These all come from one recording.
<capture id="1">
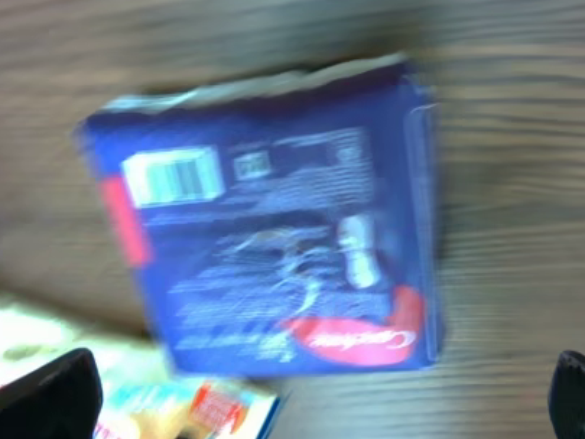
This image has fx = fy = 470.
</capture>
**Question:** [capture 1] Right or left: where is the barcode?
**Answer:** left

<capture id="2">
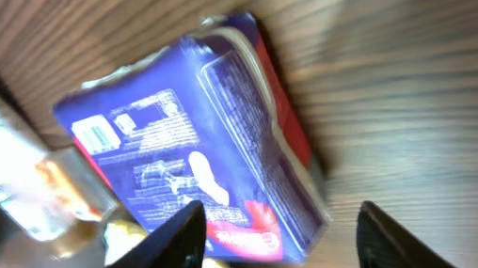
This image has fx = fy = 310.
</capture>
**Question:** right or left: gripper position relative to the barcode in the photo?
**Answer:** right

